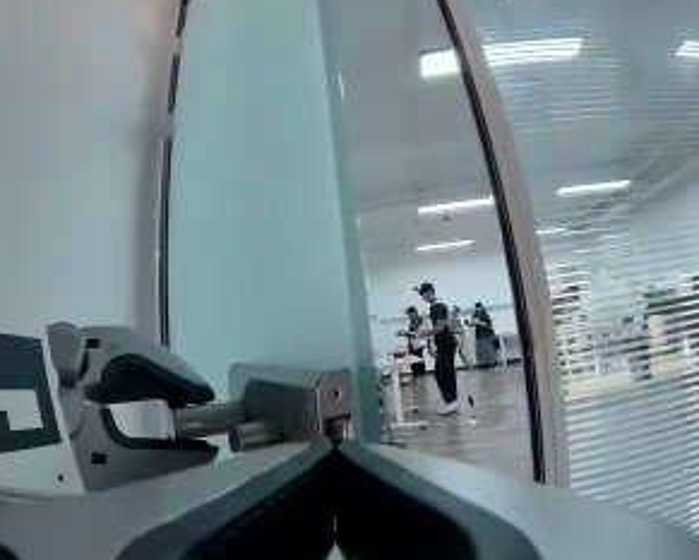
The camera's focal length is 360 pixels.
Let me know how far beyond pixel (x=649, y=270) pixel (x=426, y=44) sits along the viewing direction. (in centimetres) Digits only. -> 18.0
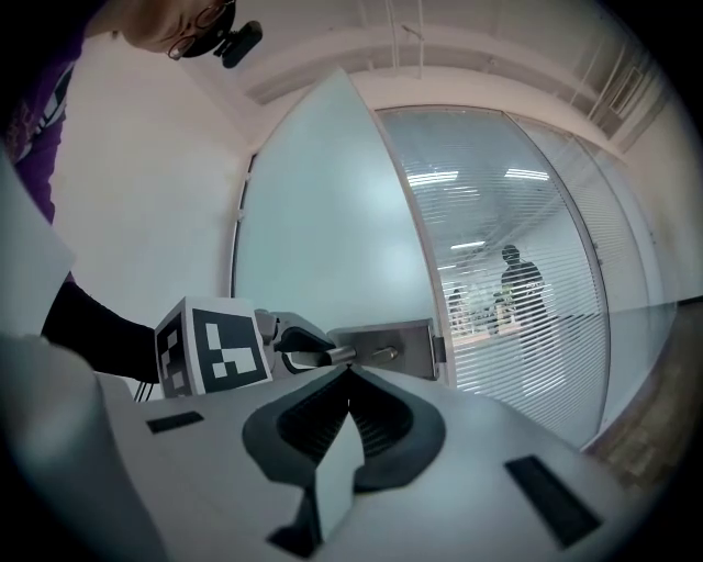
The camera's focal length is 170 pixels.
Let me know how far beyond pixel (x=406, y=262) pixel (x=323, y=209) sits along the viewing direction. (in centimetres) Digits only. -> 12.7
